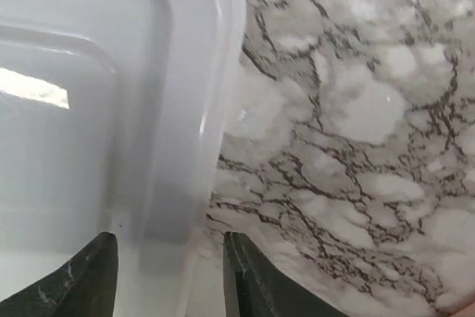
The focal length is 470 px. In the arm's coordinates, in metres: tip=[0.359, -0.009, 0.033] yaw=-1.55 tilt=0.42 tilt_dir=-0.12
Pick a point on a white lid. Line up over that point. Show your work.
White lid: at (33, 35)
Where the gripper would land: (171, 215)
Gap right in the picture ≈ -0.039 m
Gap up in the picture ≈ 0.062 m
Picture right, in the arm's axes = (cos(yaw), sin(yaw)) = (cos(-1.55), sin(-1.55)) = (0.021, -1.000)
Picture up, in the arm's axes = (-sin(yaw), cos(yaw)) = (1.000, 0.021)
Move = gap right × picture right + gap up × picture up = -0.039 × (0.021, -1.000) + 0.062 × (1.000, 0.021) = (0.061, 0.040) m
Target = tip + move = (0.359, -0.009) + (0.061, 0.040) = (0.420, 0.031) m
Distance to move = √(0.061² + 0.040²) = 0.073 m
Lined up to begin with (within 0.02 m)? 0.073 ≥ 0.02, so no
